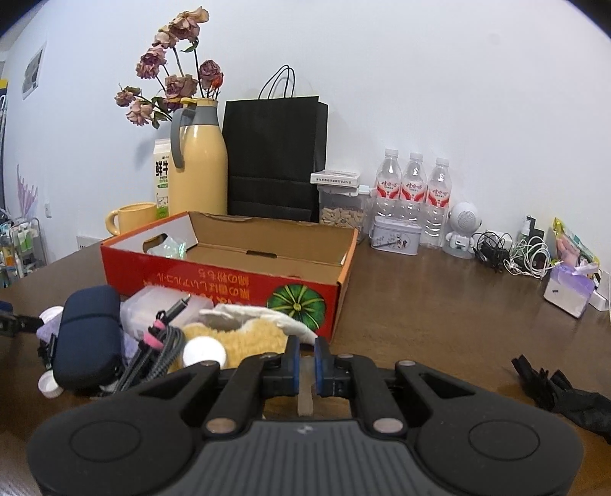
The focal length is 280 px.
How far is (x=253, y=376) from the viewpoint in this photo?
0.272 feet

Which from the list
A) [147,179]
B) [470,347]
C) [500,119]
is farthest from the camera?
[147,179]

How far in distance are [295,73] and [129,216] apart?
54.7 centimetres

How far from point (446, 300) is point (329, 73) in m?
0.613

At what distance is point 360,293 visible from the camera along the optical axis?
0.404m

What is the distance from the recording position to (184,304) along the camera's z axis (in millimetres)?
217

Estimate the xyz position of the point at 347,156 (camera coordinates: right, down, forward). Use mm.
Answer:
(105, -304, 672)

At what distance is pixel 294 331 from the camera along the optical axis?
0.765 feet

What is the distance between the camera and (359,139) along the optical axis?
0.647m

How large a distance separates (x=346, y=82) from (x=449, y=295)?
568 millimetres

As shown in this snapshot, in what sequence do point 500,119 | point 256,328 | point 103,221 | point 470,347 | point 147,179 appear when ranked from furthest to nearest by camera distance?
point 103,221 → point 147,179 → point 500,119 → point 470,347 → point 256,328

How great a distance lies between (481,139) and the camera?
21.85 inches

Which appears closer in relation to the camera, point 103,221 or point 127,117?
point 127,117

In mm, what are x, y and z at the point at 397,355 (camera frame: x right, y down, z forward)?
(94, 83, 275)

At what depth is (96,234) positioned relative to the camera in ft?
3.384

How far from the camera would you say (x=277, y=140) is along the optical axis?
1.961 ft

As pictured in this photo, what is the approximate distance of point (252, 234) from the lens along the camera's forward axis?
1.646 ft

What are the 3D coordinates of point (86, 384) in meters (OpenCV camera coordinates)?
(-0.177, 0.087, 0.164)

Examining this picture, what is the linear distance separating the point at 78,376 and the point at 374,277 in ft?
1.398

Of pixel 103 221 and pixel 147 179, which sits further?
pixel 103 221

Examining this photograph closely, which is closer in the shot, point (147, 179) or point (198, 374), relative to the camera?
point (198, 374)

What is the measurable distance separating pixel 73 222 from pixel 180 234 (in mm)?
1134

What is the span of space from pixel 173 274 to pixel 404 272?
14.93 inches
